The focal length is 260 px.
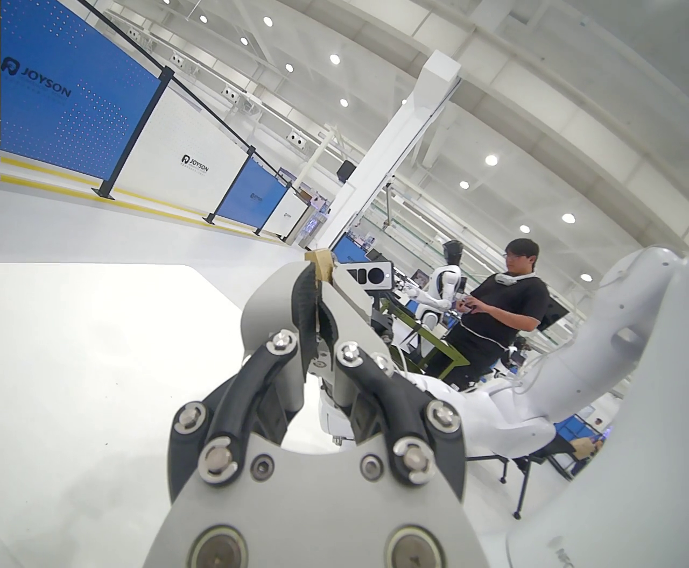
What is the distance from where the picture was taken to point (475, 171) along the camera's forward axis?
4681mm

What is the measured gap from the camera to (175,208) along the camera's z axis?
115.68 inches

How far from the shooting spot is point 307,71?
5432 millimetres

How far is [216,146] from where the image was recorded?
2.794 metres

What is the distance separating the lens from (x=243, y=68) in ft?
18.696

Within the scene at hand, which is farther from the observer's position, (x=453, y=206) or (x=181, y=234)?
(x=453, y=206)

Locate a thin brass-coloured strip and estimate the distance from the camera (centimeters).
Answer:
[323,267], 16.1 centimeters

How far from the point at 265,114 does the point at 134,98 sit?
16.248 ft

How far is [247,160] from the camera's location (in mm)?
3334

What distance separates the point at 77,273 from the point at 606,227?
5.969m

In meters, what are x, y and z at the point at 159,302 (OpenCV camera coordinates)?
(-0.340, 0.031, 0.515)

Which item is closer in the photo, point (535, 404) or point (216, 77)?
point (535, 404)

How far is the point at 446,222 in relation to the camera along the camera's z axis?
19.797ft

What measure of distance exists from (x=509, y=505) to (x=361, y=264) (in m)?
3.201

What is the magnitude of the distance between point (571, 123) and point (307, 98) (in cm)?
511.9

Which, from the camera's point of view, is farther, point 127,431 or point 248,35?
point 248,35

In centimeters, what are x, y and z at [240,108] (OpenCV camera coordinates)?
(-197.1, -413.1, 579.5)

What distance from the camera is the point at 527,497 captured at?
92.38 inches
